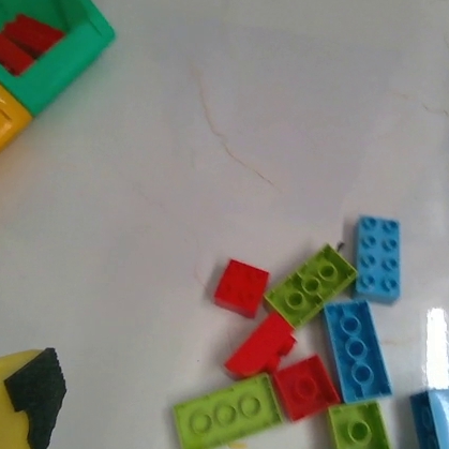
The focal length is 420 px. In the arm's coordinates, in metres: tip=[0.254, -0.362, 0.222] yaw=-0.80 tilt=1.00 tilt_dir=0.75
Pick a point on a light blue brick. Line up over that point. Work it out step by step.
Light blue brick: at (360, 367)
Going straight down, the gripper lands at: (254, 434)
Offset right in the picture ≈ 0.069 m
Offset up in the picture ≈ 0.038 m
Picture right, in the arm's axes = (cos(yaw), sin(yaw)) = (cos(-0.80), sin(-0.80)) = (0.697, -0.717)
Picture up, in the arm's axes = (-sin(yaw), cos(yaw)) = (0.717, 0.697)
Move = offset right × picture right + offset up × picture up = 0.069 × (0.697, -0.717) + 0.038 × (0.717, 0.697) = (0.075, -0.023) m
Goal = tip + move = (0.254, -0.362) + (0.075, -0.023) = (0.329, -0.385) m
Length of the move = √(0.075² + (-0.023)²) = 0.078 m
Already lined up (within 0.02 m)? 0.078 ≥ 0.02, so no
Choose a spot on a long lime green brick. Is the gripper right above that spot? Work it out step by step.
Long lime green brick: at (232, 413)
Going straight down, the gripper lands at: (254, 434)
Offset right in the picture ≈ -0.014 m
Offset up in the picture ≈ 0.013 m
Picture right, in the arm's axes = (cos(yaw), sin(yaw)) = (cos(-0.80), sin(-0.80)) = (0.697, -0.717)
Picture up, in the arm's axes = (-sin(yaw), cos(yaw)) = (0.717, 0.697)
Move = offset right × picture right + offset up × picture up = -0.014 × (0.697, -0.717) + 0.013 × (0.717, 0.697) = (0.000, 0.019) m
Goal = tip + move = (0.254, -0.362) + (0.000, 0.019) = (0.254, -0.343) m
Length of the move = √(0.000² + 0.019²) = 0.019 m
Lined up (within 0.02 m)? 0.019 < 0.02, so yes
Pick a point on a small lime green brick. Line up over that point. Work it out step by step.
Small lime green brick: at (360, 439)
Going straight down, the gripper lands at: (254, 434)
Offset right in the picture ≈ 0.064 m
Offset up in the picture ≈ -0.004 m
Picture right, in the arm's axes = (cos(yaw), sin(yaw)) = (cos(-0.80), sin(-0.80)) = (0.697, -0.717)
Picture up, in the arm's axes = (-sin(yaw), cos(yaw)) = (0.717, 0.697)
Move = offset right × picture right + offset up × picture up = 0.064 × (0.697, -0.717) + (-0.004) × (0.717, 0.697) = (0.042, -0.049) m
Goal = tip + move = (0.254, -0.362) + (0.042, -0.049) = (0.296, -0.411) m
Length of the move = √(0.042² + (-0.049)²) = 0.065 m
Already lined up (within 0.02 m)? 0.065 ≥ 0.02, so no
